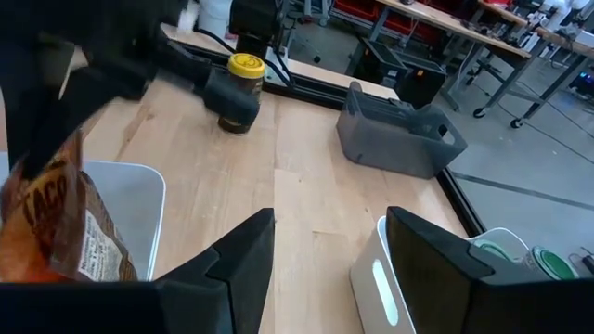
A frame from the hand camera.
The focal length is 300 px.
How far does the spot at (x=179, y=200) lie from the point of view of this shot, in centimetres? Approx. 33.6 centimetres.
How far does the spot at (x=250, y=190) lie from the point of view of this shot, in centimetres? Approx. 38.0 centimetres.
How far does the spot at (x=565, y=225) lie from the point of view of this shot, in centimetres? Approx. 238.1 centimetres.
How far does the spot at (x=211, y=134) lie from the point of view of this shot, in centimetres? Approx. 43.4 centimetres.
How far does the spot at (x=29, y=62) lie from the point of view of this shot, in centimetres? Approx. 12.7 centimetres.
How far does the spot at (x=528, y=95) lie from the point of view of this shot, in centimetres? Approx. 349.0 centimetres.
